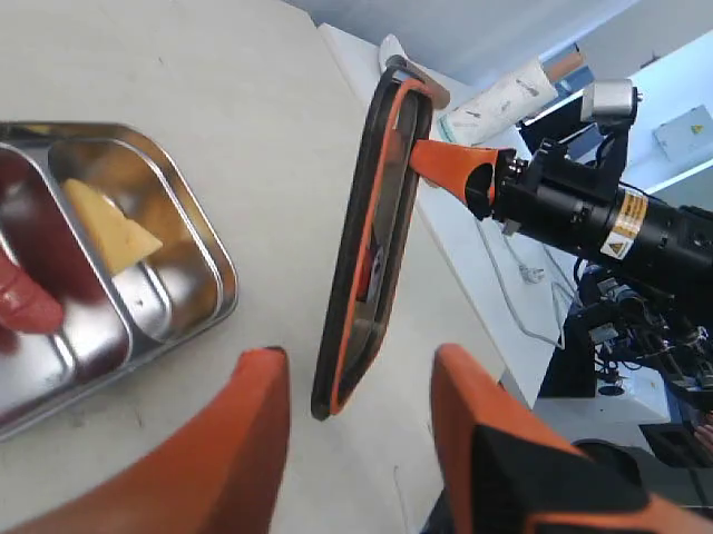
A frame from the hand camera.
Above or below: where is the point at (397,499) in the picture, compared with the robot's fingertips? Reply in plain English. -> The point at (397,499) appears below the robot's fingertips in the picture.
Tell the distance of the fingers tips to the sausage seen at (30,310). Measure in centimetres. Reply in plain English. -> Straight-line range from the fingertips to the sausage seen at (30,310): 25.3 cm.
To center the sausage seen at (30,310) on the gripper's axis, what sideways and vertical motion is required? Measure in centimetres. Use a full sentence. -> The in-plane displacement from the gripper axis to the sausage seen at (30,310) amounts to 17.7 cm to the left and 6.9 cm down.
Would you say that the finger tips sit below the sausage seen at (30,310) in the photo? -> Yes.
